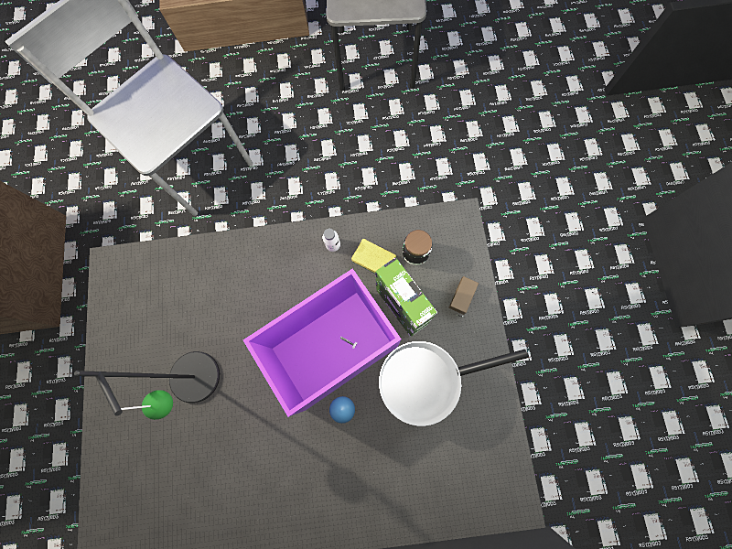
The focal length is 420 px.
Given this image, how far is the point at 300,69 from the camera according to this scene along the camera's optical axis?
234.1 cm

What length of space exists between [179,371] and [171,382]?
0.037 meters

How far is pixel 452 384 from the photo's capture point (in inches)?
44.13

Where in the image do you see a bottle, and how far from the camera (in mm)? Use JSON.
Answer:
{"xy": [331, 240], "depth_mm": 1166}

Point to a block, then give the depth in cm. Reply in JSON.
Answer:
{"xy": [463, 296], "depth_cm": 116.1}

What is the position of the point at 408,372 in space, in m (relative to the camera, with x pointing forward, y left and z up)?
(1.145, -0.115, -0.266)

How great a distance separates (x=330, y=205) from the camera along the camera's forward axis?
2133 millimetres

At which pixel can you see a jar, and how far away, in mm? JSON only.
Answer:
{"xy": [417, 247], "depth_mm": 1134}

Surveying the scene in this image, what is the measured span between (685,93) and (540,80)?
74.9 centimetres

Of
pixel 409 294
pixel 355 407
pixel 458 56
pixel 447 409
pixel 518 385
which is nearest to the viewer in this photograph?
pixel 409 294

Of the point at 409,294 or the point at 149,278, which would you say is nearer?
the point at 409,294

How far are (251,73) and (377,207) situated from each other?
1064mm

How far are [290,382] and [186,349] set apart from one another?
0.318 meters

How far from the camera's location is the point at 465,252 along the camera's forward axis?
1227 millimetres

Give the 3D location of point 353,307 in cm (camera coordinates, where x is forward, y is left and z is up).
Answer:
(119.5, 3.5, -9.4)

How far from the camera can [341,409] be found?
3.503ft

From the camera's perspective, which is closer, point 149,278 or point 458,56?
point 149,278

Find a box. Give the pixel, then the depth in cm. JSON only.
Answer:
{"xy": [403, 296], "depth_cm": 97.8}

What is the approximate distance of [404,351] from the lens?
3.803 ft

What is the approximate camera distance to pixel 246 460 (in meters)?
1.108

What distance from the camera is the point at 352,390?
114.3 centimetres
